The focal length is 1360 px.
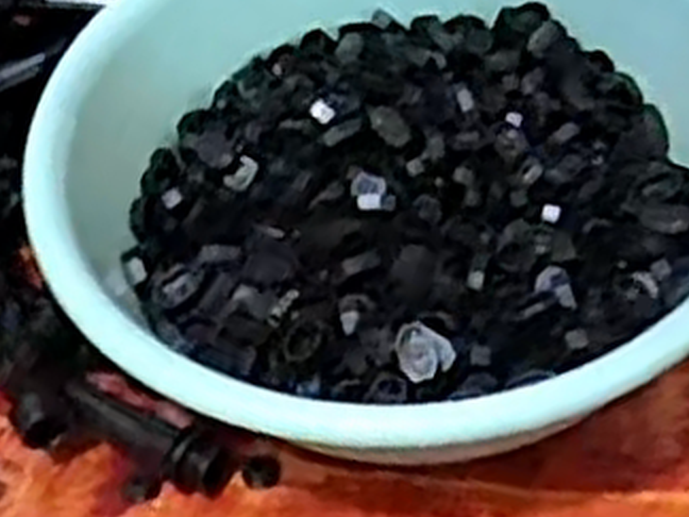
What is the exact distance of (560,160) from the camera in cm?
59.3

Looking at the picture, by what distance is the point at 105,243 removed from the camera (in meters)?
0.565

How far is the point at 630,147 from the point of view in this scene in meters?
0.589

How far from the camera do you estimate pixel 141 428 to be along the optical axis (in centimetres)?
55.4

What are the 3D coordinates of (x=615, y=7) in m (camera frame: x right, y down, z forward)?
(0.123, -0.113, 0.601)

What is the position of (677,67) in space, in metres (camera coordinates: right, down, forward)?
(0.146, -0.084, 0.582)

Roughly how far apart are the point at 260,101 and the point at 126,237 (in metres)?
0.090

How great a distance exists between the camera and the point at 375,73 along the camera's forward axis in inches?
24.42

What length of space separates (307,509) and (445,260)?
0.383 feet

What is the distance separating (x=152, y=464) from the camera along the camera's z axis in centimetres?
55.5

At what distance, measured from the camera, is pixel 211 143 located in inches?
23.77

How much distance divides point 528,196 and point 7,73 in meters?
0.242

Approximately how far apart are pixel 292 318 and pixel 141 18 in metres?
0.151

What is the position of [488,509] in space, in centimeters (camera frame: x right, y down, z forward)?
(5.6, 9.6, 52.8)

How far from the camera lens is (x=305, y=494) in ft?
1.772

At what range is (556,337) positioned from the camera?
0.512 m
